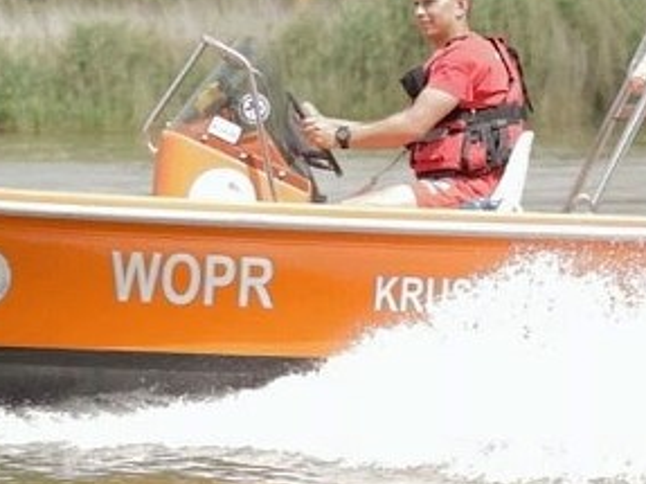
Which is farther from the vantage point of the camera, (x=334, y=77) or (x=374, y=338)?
(x=334, y=77)

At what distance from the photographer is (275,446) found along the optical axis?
745 cm

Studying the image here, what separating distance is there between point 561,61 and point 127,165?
5940 mm

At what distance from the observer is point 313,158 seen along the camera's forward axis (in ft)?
26.5

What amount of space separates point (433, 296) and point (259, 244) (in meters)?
0.57

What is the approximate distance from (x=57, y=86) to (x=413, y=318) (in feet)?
54.9

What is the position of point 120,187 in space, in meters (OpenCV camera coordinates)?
(-1.37, -0.36, 16.07)

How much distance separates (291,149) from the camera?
26.3ft

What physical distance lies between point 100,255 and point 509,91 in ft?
5.21

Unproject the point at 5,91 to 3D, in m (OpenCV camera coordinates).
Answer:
(-3.17, -1.51, 23.67)

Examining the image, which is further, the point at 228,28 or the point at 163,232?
the point at 228,28

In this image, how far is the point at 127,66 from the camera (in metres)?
24.0

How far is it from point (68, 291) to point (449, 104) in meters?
1.46

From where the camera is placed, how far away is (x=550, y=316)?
7.45 meters

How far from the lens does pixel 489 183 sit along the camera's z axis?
8.01m

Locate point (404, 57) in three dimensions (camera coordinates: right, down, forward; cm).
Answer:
(79, -181, 2340)

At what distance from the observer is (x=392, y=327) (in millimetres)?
7452

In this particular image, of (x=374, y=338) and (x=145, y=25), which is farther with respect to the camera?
(x=145, y=25)

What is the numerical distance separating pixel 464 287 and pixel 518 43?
16064 mm

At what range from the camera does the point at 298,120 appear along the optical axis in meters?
8.09

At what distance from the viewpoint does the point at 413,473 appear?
7082mm
